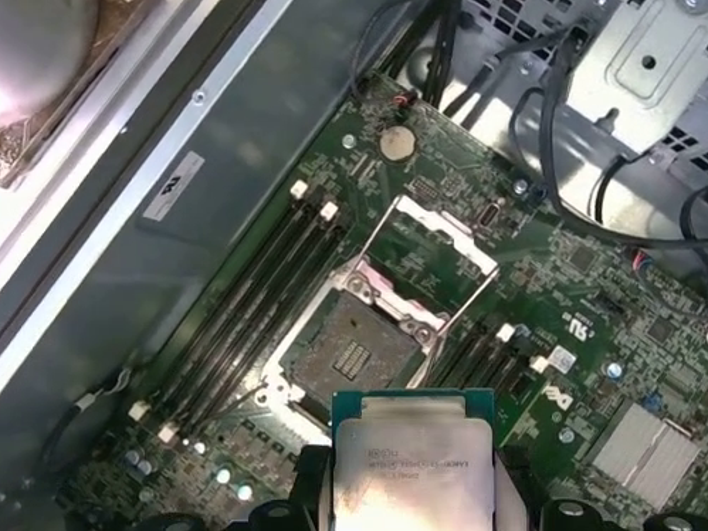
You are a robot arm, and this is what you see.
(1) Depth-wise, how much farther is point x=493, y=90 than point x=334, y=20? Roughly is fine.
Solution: approximately 10 cm
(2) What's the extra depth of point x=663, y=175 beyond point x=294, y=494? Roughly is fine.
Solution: approximately 19 cm
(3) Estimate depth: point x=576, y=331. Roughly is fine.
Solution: approximately 31 cm
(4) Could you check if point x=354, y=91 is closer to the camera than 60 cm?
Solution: yes
